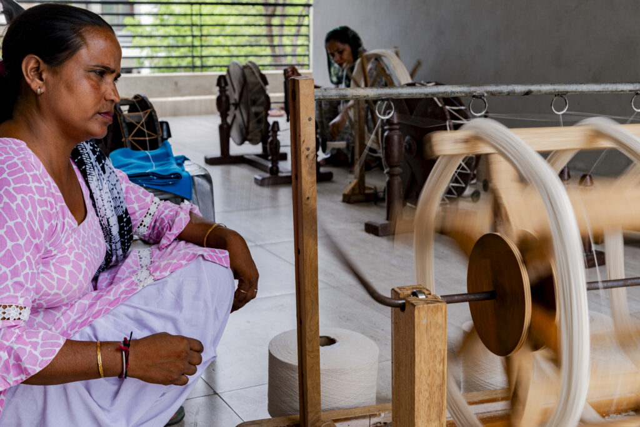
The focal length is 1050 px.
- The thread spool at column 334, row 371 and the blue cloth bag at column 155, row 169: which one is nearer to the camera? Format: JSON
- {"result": "thread spool"}
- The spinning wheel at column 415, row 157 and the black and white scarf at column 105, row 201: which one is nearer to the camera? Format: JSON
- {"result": "black and white scarf"}
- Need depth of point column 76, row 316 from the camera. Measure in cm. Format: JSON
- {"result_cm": 187.5}
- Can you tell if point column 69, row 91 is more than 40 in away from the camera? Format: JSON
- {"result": true}
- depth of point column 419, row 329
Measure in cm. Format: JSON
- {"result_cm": 167.7}
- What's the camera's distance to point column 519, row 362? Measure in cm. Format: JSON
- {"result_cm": 190.1}
